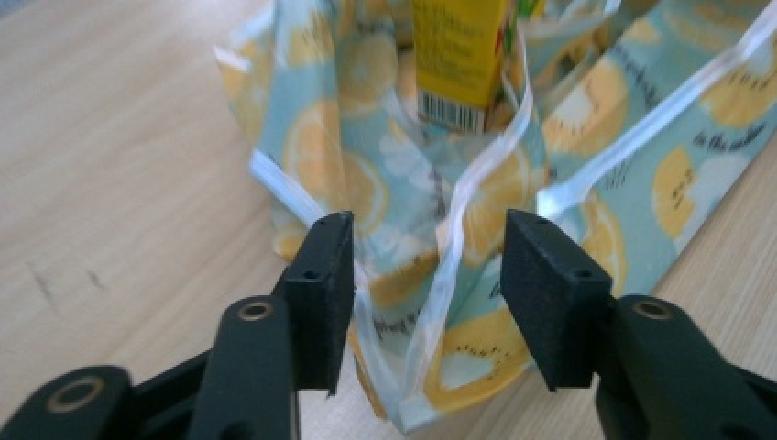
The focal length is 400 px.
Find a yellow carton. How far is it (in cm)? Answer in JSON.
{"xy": [459, 55], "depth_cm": 17.7}
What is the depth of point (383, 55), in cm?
22.5
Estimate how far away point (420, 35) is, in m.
0.180
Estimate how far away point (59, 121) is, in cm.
26.4
